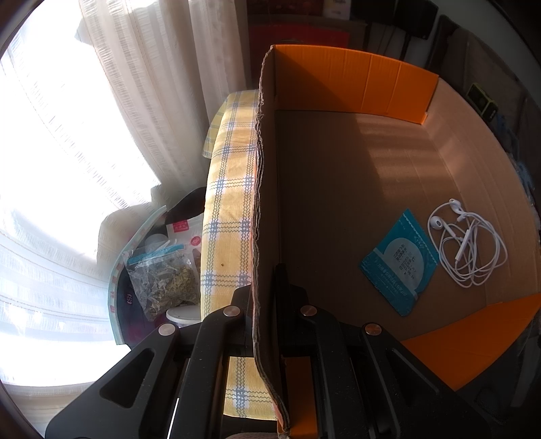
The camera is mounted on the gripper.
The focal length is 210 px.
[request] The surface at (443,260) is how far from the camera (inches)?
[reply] 5.9 inches.
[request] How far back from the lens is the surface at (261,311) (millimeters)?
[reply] 71 millimeters.
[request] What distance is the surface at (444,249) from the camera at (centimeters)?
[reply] 15.7 centimeters.
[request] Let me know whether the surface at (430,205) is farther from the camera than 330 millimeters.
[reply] Nope.
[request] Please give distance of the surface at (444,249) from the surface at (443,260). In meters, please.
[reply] 0.014 meters.
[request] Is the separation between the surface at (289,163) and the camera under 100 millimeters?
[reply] Nope.
